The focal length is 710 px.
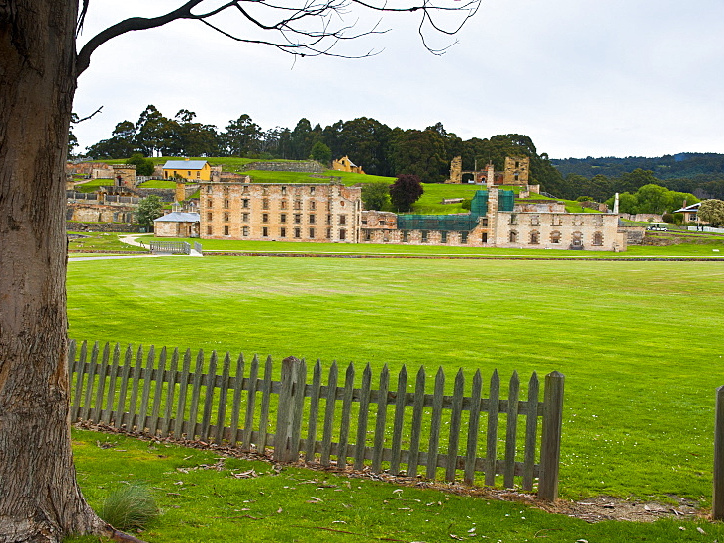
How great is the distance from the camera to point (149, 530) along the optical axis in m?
4.94

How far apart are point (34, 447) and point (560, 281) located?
33.8 meters

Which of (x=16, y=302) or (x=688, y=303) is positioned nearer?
(x=16, y=302)

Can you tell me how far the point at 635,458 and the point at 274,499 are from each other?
14.1ft

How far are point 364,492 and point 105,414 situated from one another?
424 centimetres

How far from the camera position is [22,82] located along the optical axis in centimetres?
408

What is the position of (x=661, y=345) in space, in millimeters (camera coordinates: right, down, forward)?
(6723, 1673, 16033)

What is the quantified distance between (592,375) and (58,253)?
1027 centimetres

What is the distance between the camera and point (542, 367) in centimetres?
1296

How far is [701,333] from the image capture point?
1811 cm

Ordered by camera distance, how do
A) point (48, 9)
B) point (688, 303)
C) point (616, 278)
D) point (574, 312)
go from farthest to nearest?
point (616, 278)
point (688, 303)
point (574, 312)
point (48, 9)

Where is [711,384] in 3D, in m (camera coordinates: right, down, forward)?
(5.88, 1.90, 11.99)

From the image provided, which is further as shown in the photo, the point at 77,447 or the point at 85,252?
the point at 85,252

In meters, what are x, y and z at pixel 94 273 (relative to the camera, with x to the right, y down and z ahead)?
(-12.25, 0.10, 32.53)

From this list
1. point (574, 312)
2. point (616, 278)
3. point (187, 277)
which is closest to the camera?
point (574, 312)

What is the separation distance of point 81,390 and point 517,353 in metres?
8.54

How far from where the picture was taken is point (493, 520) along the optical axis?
5765 mm

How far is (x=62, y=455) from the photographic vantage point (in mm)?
4467

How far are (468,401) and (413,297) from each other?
63.7 ft

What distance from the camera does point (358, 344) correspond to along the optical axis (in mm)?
14870

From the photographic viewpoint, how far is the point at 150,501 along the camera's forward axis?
506 centimetres

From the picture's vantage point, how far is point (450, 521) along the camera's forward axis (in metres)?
5.70
